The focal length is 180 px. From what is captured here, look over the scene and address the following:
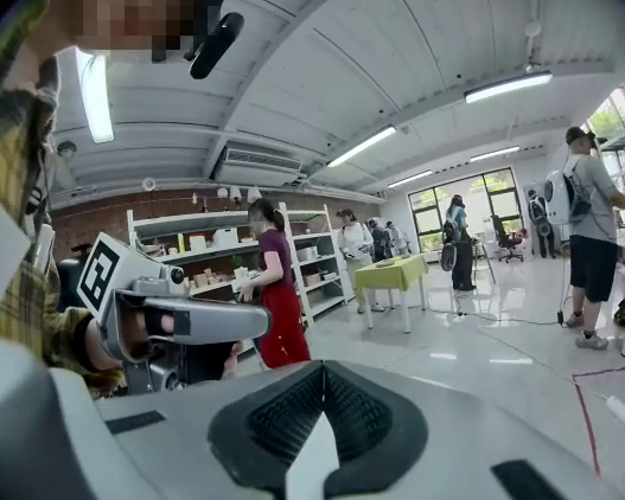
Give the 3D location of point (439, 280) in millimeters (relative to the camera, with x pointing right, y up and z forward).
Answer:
(2689, -590, 3230)

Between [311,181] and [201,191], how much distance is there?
2.376 metres

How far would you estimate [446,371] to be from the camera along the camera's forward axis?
3.129 feet

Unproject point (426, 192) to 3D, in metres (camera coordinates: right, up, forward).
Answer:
(3.511, 1.891, 4.926)

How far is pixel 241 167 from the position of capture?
95.28 inches

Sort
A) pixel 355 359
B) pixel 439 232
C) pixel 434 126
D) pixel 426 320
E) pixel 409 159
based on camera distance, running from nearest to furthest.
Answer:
pixel 355 359 → pixel 426 320 → pixel 434 126 → pixel 409 159 → pixel 439 232

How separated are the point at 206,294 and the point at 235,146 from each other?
79.19 inches

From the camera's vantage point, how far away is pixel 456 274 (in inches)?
94.75

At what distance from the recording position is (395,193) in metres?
5.422

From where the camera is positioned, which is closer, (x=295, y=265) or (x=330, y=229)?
(x=295, y=265)

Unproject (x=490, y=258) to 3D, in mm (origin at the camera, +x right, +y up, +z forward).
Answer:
(4719, -94, 3498)

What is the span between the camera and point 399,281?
5.434 ft

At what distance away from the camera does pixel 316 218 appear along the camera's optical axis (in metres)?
3.817

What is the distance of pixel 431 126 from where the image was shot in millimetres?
2455

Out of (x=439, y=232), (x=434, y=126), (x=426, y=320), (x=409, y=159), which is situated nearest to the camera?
(x=426, y=320)

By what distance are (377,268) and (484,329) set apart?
1.310 m

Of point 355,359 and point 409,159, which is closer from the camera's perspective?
point 355,359

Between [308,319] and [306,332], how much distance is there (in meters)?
0.218

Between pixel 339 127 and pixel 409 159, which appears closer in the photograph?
pixel 339 127

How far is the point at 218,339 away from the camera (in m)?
0.121

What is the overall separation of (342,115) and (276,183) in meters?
1.561

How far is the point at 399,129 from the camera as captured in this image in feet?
8.405

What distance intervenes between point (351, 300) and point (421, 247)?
340.2cm
